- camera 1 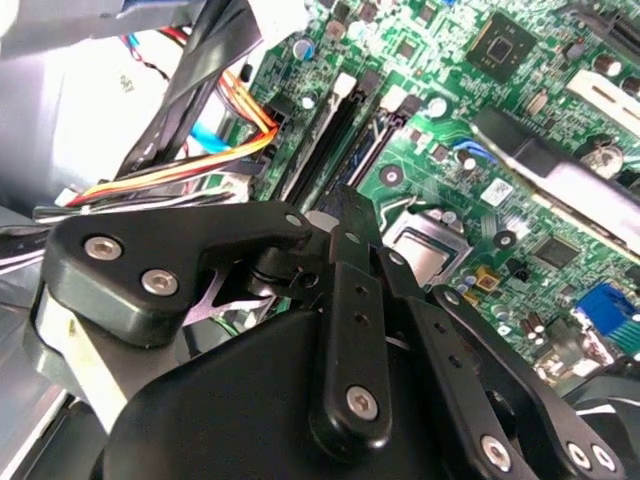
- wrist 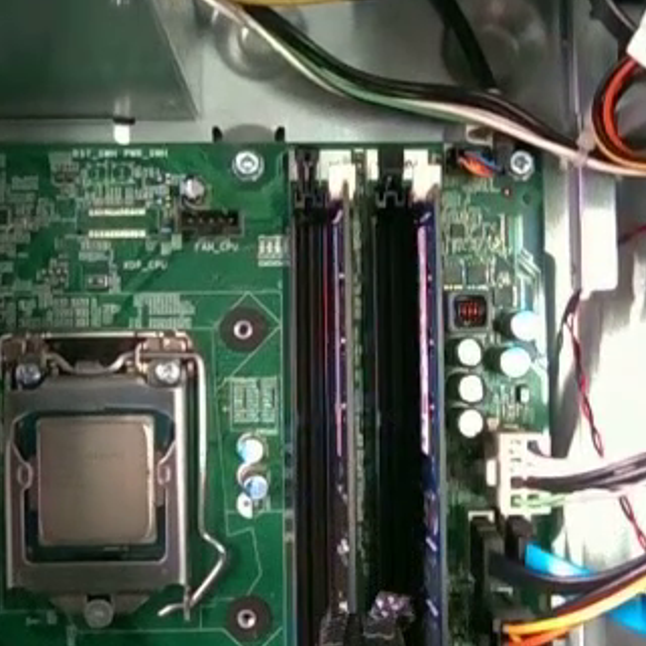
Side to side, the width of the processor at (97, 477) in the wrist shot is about 0.03 metres.
